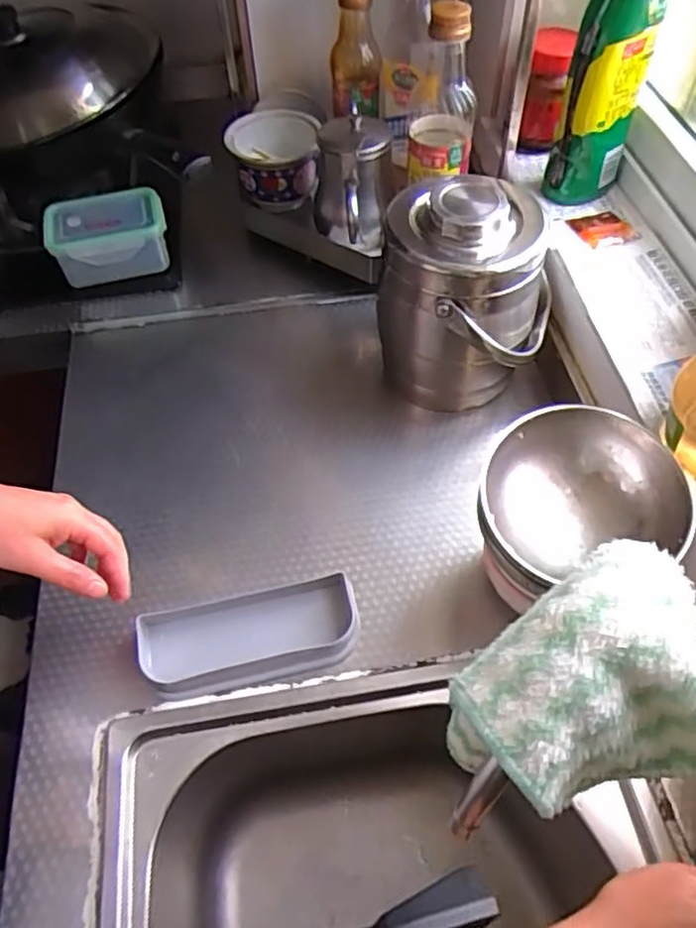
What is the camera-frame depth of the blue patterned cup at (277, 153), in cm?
88.8
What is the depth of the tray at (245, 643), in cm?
57.1
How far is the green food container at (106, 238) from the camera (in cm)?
85.3
